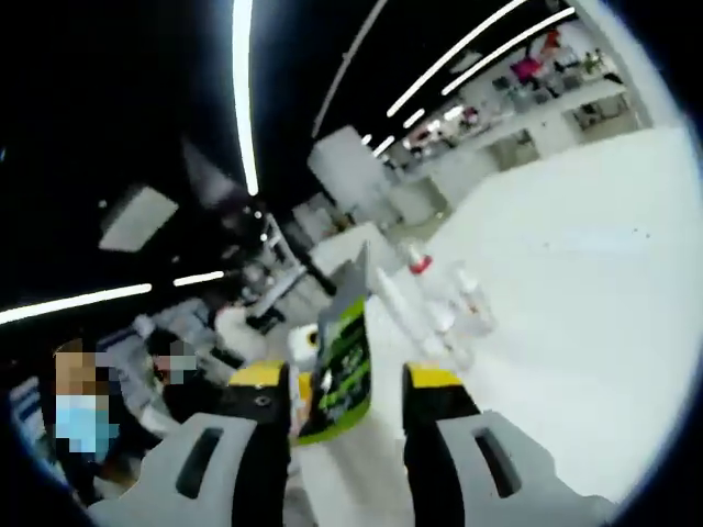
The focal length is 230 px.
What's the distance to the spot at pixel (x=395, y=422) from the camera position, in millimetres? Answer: It's about 140 millimetres away.
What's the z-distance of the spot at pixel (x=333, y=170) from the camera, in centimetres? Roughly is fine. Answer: It's 419 centimetres away.
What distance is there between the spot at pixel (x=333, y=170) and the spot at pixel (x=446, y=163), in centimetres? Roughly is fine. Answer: Best guess: 248 centimetres.
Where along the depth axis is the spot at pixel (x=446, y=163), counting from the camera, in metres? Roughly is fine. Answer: Somewhere near 2.24 metres.
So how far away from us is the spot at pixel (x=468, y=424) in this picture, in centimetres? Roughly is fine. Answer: 5 centimetres.
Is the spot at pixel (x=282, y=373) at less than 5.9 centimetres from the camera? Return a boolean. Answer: false
